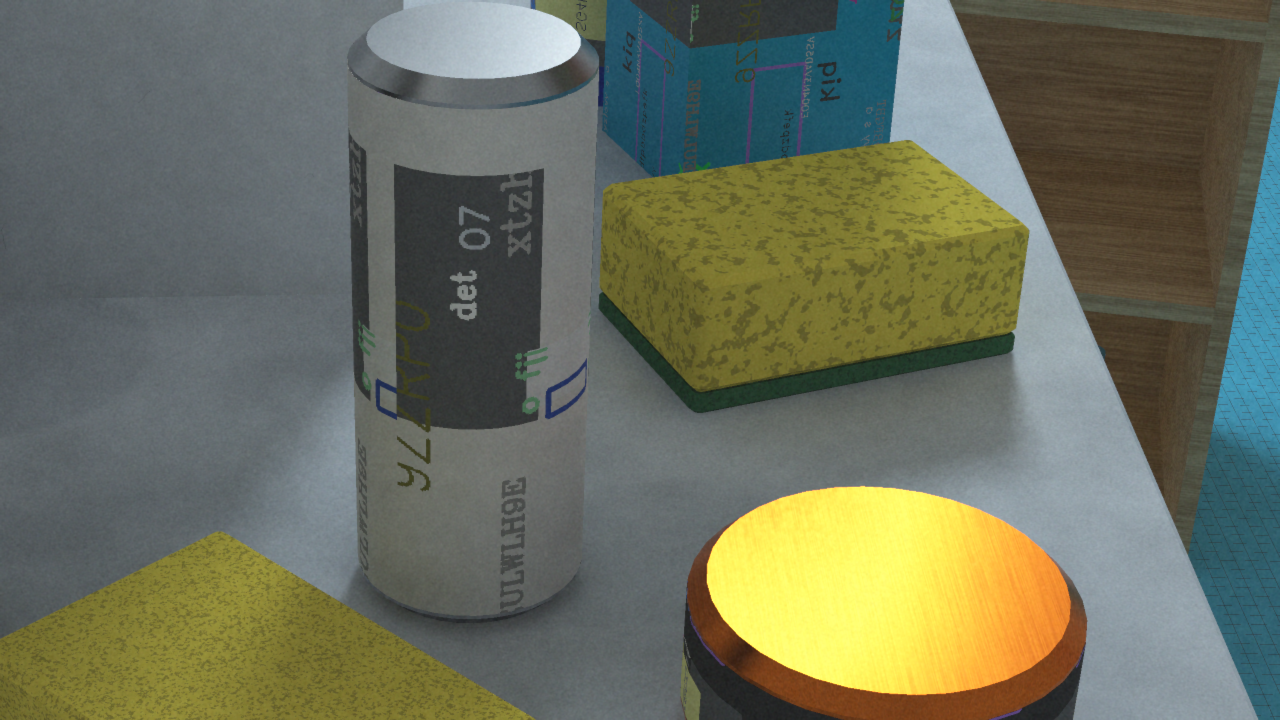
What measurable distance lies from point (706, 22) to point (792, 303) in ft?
0.43

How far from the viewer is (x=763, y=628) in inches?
18.12

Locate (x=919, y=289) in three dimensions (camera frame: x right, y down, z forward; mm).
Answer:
(77, -19, 617)

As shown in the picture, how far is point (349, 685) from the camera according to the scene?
1.469 ft

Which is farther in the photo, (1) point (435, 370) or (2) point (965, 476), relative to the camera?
(2) point (965, 476)

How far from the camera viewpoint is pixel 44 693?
1.452 feet

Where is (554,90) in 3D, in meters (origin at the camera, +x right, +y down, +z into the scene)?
(-0.017, -0.055, 0.458)

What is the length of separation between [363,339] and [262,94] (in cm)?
15.7

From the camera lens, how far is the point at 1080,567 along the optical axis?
0.55 metres

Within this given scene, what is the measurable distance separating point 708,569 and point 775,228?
16.1 centimetres

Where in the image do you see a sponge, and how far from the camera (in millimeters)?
(808,272), 598 millimeters

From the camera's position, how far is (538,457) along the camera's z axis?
49.7 centimetres

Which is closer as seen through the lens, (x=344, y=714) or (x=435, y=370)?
(x=344, y=714)

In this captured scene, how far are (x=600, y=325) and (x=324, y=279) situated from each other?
82mm

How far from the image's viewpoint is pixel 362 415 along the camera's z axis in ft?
1.65

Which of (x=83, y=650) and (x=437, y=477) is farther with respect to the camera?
(x=437, y=477)

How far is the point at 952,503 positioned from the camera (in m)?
0.51

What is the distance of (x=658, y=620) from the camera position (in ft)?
1.71
